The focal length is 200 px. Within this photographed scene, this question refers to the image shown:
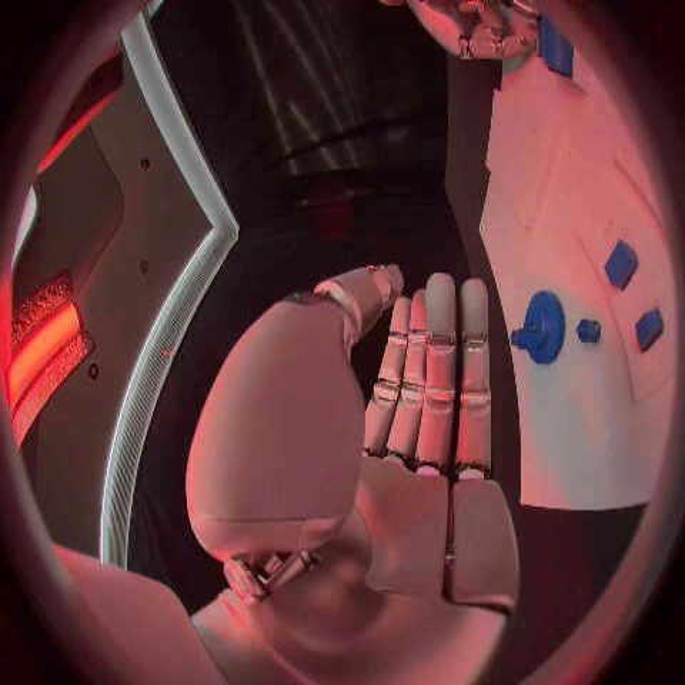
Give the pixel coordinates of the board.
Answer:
[571, 428]

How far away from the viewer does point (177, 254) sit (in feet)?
3.41

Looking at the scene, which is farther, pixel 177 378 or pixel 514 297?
pixel 177 378

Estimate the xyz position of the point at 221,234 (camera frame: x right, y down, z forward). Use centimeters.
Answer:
(-103.1, -71.8, 132.1)

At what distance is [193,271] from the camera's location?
3.779 ft

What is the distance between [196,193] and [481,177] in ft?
5.95

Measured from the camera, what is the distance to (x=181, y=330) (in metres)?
1.11

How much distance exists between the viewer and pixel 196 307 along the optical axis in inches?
47.13

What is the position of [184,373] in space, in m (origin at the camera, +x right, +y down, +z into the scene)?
(-1.044, 0.161, 0.988)

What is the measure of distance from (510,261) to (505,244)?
2.5cm

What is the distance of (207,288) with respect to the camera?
1258 mm

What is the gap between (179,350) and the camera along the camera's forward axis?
1.10m

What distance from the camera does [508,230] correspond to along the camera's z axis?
198mm

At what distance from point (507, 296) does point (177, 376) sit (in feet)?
5.28

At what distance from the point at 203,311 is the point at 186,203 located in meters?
0.72

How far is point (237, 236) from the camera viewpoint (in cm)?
144.7
